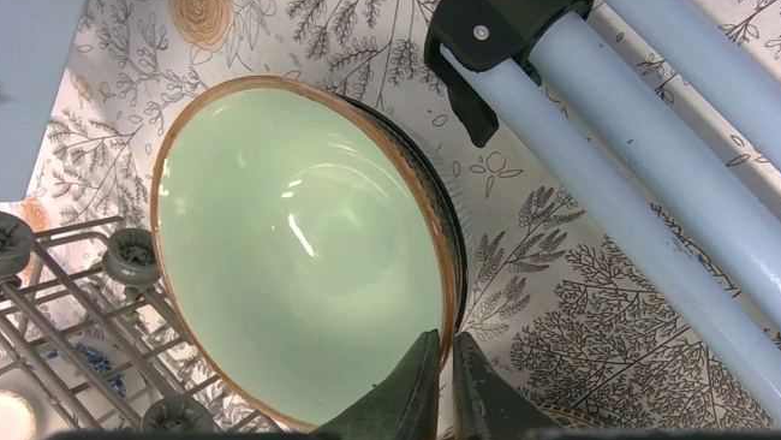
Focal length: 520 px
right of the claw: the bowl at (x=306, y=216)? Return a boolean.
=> False
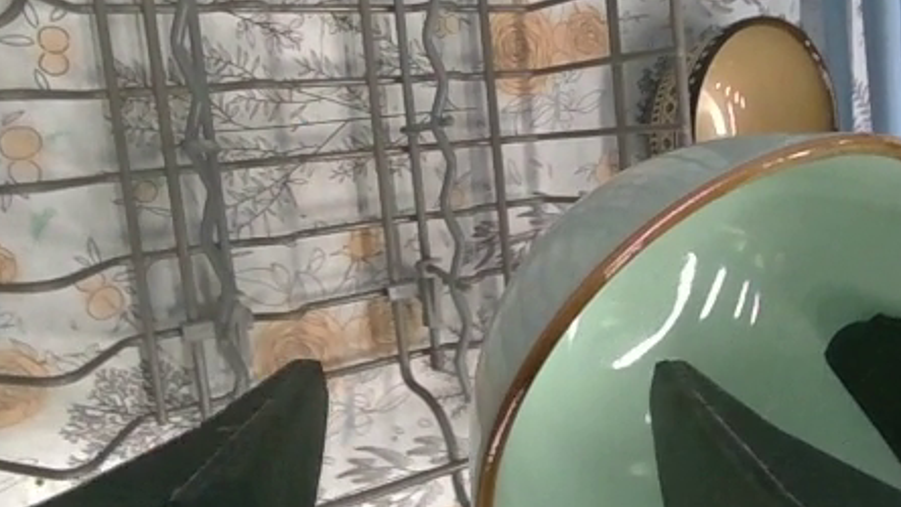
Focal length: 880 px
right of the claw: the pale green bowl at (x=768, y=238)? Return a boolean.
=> True
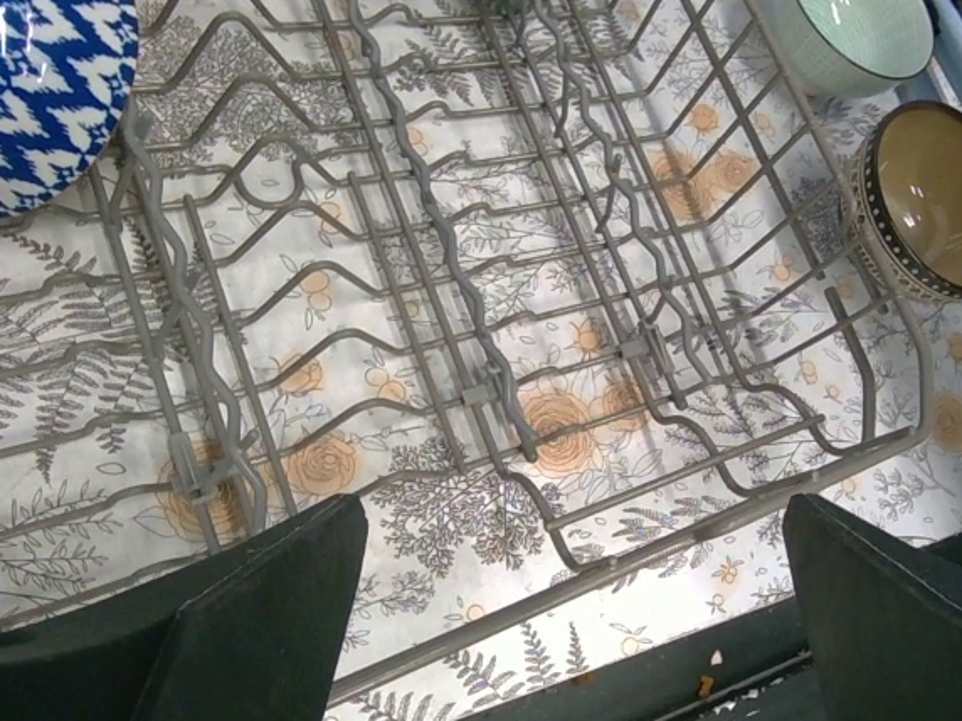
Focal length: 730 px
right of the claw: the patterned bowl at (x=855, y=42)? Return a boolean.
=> True
